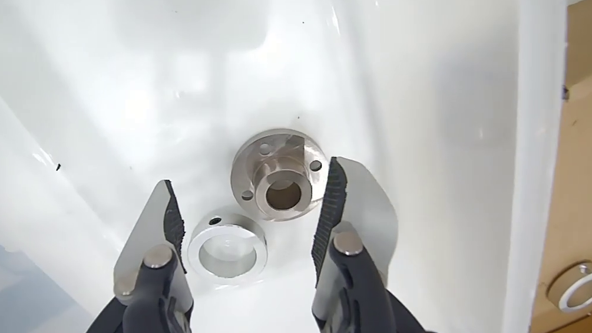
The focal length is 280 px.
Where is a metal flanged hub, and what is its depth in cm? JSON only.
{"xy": [278, 175], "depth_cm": 14.4}
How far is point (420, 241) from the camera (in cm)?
19.7
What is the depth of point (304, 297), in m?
0.22
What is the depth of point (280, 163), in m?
0.15
